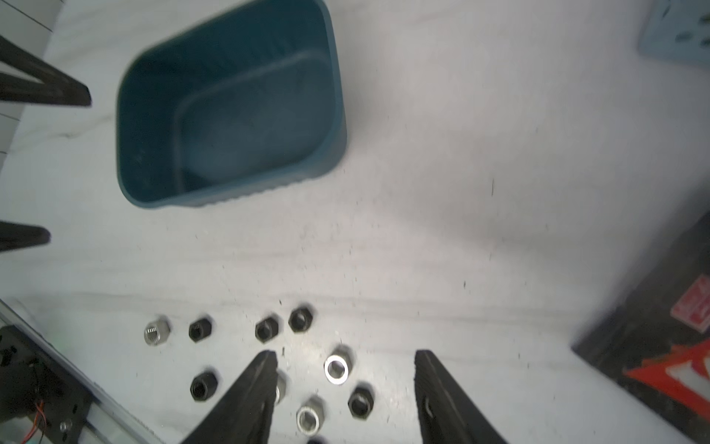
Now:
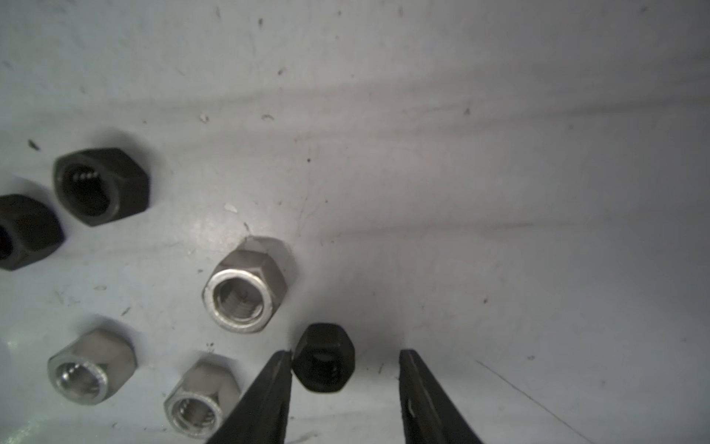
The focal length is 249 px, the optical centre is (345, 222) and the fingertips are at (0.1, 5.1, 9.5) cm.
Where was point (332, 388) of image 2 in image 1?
[363, 416]
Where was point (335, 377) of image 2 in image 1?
[367, 413]
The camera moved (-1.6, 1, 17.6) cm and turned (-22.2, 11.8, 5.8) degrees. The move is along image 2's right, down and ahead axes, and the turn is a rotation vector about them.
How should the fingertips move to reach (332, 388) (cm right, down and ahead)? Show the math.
Same point in image 1: (363, 416)
Lens distortion: small, but non-square pixels can throw off triangulation
Depth by eye ≈ 8.9 cm
Right of the camera ≈ -0.5 cm
Down from the camera ≈ 5.6 cm
From the fingertips = (right, down, depth) − fingertips = (-0.5, 5.6, 8.9) − (0.1, 5.1, 9.5) = (-0.6, 0.5, -0.6) cm
Between the fingers? yes
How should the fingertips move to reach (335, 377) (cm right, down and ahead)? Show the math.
Same point in image 1: (367, 413)
Lens distortion: small, but non-square pixels can throw off triangulation
Depth by eye ≈ 9.0 cm
Right of the camera ≈ -0.4 cm
Down from the camera ≈ 5.2 cm
From the fingertips = (right, down, depth) − fingertips = (-0.4, 5.2, 9.0) − (0.1, 5.1, 9.5) = (-0.5, 0.1, -0.5) cm
Between the fingers? yes
